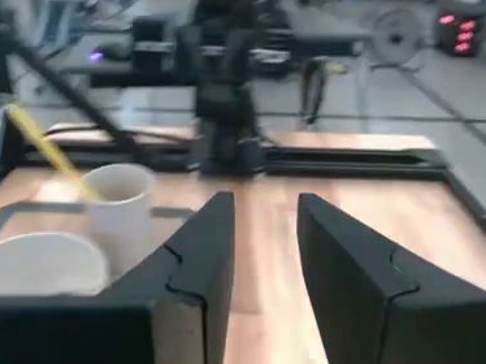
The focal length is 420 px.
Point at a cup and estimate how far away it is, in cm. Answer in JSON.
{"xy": [124, 182], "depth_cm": 51.5}
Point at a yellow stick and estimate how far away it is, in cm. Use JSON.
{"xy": [53, 152], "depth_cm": 38.9}
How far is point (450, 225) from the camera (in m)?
0.607
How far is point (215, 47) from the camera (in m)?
0.478
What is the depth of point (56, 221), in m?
0.591
